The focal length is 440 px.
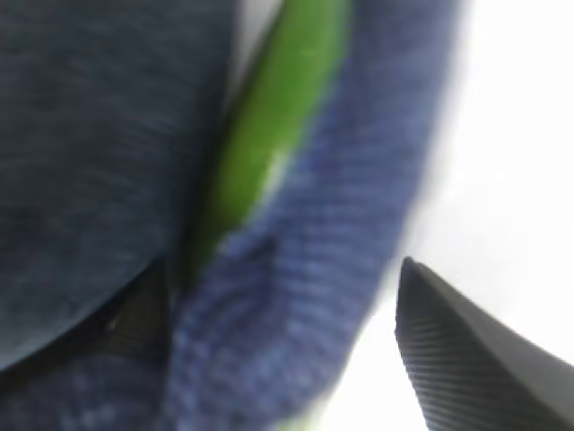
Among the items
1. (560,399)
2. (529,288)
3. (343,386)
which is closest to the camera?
(560,399)

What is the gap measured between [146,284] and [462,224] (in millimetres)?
81

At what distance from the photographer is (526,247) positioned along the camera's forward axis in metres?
0.110

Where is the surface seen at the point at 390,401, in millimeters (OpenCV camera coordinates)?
(30, 60, 131)

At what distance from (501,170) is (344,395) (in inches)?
3.19

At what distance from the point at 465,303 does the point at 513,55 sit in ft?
0.197

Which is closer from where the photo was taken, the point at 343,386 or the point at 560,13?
the point at 560,13

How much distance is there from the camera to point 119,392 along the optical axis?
0.281 ft

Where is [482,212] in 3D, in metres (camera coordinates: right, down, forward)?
(0.050, 0.003, 0.113)

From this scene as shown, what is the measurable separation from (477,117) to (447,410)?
0.224 feet

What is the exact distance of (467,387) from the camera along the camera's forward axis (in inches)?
3.20

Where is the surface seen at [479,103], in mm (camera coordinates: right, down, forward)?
(47, -24, 110)

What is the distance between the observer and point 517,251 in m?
0.111

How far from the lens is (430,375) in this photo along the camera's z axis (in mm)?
100

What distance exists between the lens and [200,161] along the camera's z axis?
0.118 meters

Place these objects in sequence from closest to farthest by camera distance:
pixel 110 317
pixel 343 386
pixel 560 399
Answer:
pixel 560 399 < pixel 110 317 < pixel 343 386

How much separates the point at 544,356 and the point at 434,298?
2.4 centimetres

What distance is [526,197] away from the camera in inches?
4.28

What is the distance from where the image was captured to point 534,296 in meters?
0.111

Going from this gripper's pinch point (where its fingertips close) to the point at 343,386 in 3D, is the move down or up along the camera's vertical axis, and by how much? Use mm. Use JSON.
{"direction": "down", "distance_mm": 32}

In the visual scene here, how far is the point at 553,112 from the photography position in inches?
4.10

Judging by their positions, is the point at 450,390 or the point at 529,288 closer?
the point at 450,390

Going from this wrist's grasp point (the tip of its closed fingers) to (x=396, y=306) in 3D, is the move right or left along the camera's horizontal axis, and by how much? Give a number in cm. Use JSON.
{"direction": "right", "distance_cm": 3.1}

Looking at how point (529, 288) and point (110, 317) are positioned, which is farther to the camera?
point (529, 288)

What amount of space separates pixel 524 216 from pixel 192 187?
0.085 metres

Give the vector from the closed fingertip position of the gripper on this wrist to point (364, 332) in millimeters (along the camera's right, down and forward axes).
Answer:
(23, 14, 10)

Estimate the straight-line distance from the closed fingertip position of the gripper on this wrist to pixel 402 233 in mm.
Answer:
36
